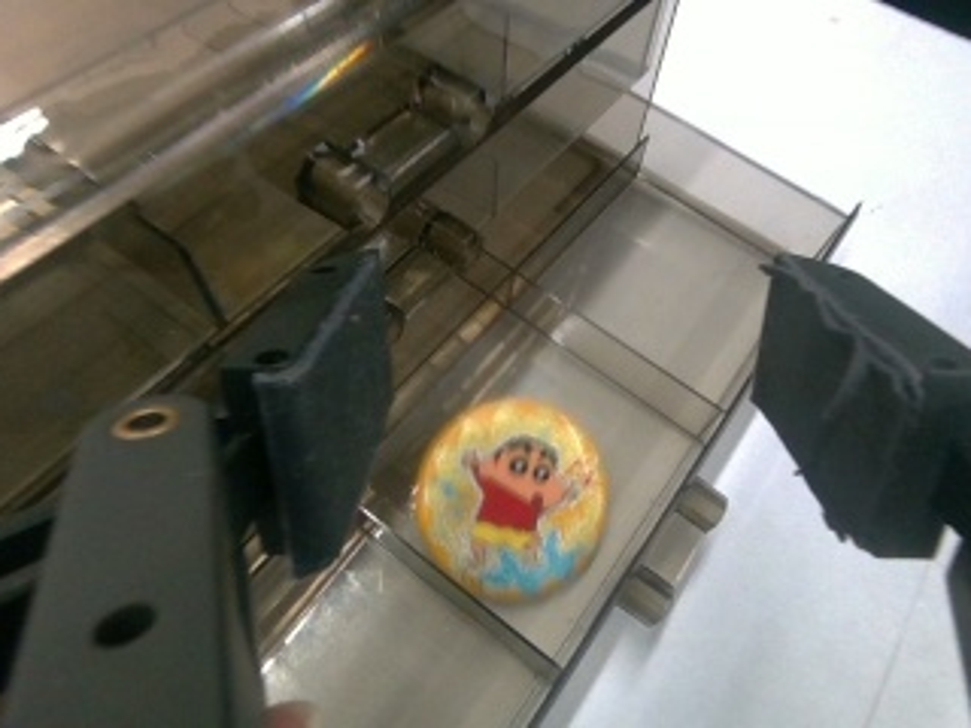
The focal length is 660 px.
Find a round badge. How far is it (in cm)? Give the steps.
Position in the image: (511, 486)
Edges: (511, 401), (511, 599)
Apparent size = 599 - 401 = 198 px
True size ~ 4.9 cm
Distance = focal length * true size / apparent size = 660 * 4.9 / 198 = 16.3 cm
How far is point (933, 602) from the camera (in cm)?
16.1
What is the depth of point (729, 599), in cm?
15.6
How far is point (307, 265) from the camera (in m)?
0.099
